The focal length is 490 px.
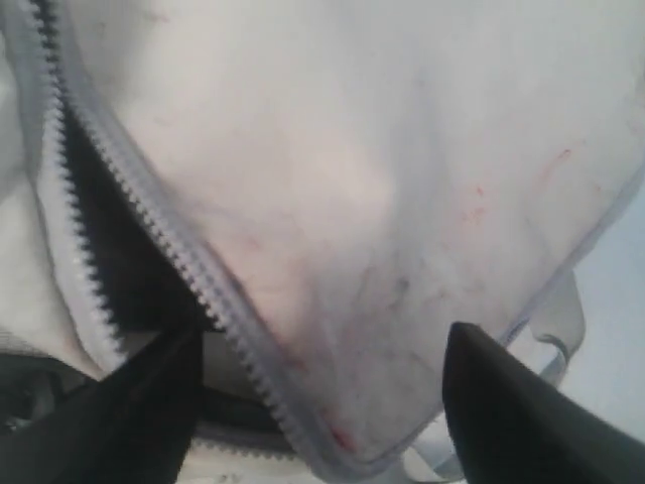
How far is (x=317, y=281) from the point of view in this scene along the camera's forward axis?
154 millimetres

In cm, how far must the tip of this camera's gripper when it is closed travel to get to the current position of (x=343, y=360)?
3.6

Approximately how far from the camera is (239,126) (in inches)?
5.87

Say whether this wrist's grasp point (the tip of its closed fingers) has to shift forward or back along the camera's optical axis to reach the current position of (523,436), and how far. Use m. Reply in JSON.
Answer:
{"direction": "back", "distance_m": 0.040}

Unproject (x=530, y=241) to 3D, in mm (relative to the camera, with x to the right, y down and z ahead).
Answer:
(96, 10, 228)

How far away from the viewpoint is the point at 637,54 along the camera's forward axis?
0.31 meters

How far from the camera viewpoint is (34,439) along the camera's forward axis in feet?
0.22

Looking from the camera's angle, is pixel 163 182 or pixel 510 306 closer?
pixel 163 182

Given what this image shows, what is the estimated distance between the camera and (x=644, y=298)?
442mm

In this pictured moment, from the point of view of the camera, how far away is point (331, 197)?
0.527 feet

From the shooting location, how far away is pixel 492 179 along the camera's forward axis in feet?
0.73

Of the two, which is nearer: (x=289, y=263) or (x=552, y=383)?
(x=289, y=263)

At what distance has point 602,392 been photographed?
15.64 inches

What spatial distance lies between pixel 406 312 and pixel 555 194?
0.389ft

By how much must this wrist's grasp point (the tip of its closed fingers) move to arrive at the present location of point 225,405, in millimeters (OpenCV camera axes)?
(-26, 16, 7)

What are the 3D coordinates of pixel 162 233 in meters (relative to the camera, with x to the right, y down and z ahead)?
(-0.040, 0.004, 0.127)

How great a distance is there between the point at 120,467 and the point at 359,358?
0.10m

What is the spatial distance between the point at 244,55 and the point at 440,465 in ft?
0.88

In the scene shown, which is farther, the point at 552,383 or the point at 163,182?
the point at 552,383

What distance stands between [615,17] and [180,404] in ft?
1.04

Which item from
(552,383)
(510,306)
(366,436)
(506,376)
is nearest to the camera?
(506,376)

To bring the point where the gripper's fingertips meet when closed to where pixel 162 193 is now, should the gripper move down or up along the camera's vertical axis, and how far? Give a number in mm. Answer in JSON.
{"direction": "up", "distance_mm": 39}

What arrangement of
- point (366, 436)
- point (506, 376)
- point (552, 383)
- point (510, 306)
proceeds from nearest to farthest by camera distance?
point (506, 376) < point (366, 436) < point (510, 306) < point (552, 383)

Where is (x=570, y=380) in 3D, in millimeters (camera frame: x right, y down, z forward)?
(189, 122, 378)

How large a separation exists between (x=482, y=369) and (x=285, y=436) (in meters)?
0.06

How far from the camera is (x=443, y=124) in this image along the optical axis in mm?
210

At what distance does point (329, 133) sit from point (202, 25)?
0.166 feet
